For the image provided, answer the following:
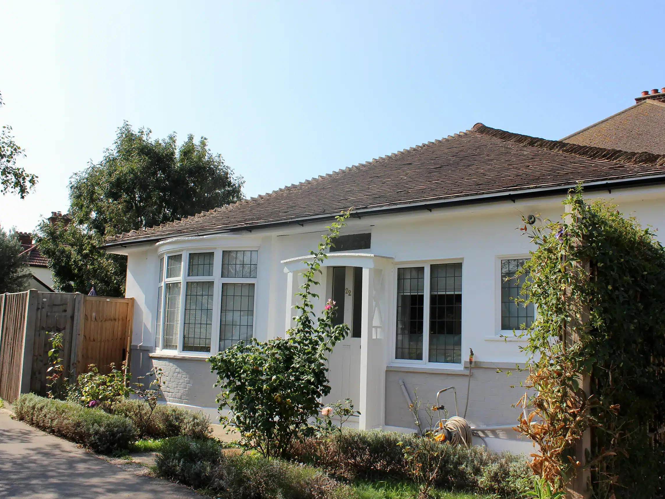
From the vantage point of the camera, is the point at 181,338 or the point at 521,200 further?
the point at 181,338

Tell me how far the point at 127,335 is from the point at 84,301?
201cm

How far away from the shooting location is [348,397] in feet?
33.8

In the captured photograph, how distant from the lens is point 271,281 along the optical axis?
11653mm

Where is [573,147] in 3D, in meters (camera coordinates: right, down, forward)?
(4.08, -1.73, 9.99)

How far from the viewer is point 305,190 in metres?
13.8

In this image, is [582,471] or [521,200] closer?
[582,471]

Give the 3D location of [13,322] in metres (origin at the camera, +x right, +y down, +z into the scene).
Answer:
(-6.47, 1.49, 12.22)

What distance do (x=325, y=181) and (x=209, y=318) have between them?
4279mm

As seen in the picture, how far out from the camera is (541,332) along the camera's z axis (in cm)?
458

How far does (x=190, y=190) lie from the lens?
26279 mm

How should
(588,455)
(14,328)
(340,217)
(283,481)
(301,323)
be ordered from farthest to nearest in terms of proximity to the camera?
1. (14,328)
2. (340,217)
3. (301,323)
4. (283,481)
5. (588,455)

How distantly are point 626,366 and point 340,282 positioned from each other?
7.02 metres

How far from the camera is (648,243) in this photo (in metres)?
5.12

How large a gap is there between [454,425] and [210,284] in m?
6.04

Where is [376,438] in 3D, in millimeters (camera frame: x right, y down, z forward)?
(538, 2295, 7213)

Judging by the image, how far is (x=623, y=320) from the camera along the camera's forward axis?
14.4 ft

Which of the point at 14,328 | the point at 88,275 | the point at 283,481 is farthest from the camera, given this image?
the point at 88,275

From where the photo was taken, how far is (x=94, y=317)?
13.3 meters

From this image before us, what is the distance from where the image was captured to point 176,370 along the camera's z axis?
40.2ft

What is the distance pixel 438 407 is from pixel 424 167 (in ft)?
19.2

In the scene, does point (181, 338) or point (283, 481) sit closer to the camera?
point (283, 481)

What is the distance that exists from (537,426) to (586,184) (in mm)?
4472
